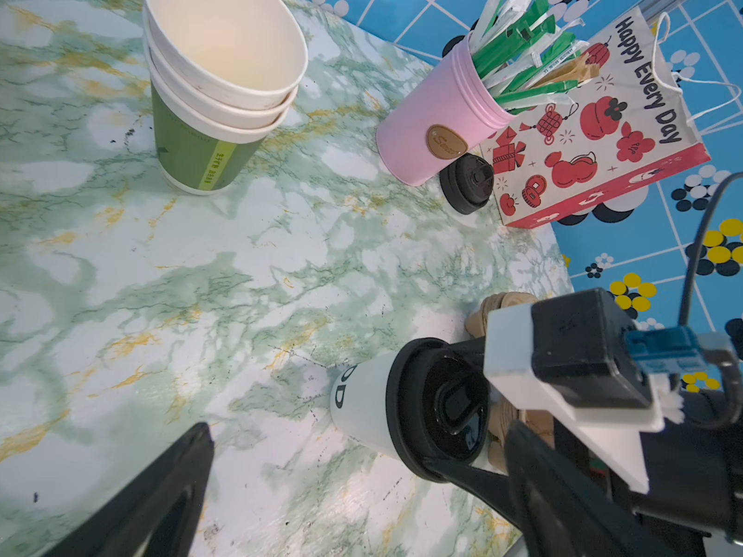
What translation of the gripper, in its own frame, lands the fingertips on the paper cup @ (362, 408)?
right by 0.9 centimeters, then down by 11.2 centimeters, then forward by 10.2 centimeters

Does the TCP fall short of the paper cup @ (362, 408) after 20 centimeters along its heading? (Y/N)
N

